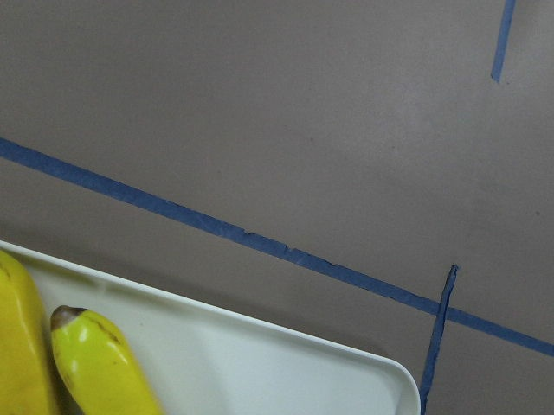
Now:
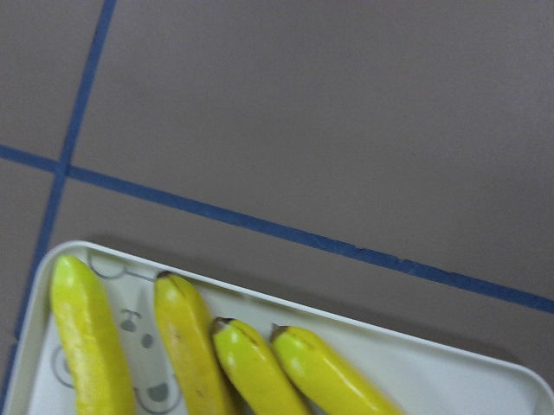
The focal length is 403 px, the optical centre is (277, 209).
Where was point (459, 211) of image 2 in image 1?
[348, 202]
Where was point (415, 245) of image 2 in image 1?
[305, 233]
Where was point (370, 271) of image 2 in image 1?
[256, 258]
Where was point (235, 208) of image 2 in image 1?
[97, 166]
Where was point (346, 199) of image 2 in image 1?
[238, 174]
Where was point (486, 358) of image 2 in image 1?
[364, 353]
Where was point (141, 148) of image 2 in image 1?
out of view
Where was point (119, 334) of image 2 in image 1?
out of view
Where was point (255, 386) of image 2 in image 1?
[110, 402]
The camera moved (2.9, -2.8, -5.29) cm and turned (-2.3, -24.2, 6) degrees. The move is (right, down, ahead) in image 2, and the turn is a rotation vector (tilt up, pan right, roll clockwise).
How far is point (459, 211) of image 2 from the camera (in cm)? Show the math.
In image 1: (348, 202)
Lens distortion: small
Without the rotation = (348, 202) rotated by (2.3, 24.2, -6) degrees = (548, 164)
Shift in x = 548 - 459 = 89 px
Pixels from centre = 548 - 277 = 271 px
Depth = (focal length * move right - pixels from centre * move ahead) / shift = (403 * 2.9 - 271 * (-5.29)) / 89 = (1168.7 - (-1433.59)) / 89 = 2602.29 / 89 = 29.2 cm
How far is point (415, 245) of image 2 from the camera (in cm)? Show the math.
In image 1: (305, 233)
Lens distortion: small
Without the rotation = (305, 233) rotated by (2.3, 24.2, -6) degrees = (494, 205)
Shift in x = 494 - 415 = 79 px
Pixels from centre = 494 - 277 = 217 px
Depth = (focal length * move right - pixels from centre * move ahead) / shift = (403 * 2.9 - 217 * (-5.29)) / 79 = (1168.7 - (-1147.93)) / 79 = 2316.63 / 79 = 29.3 cm
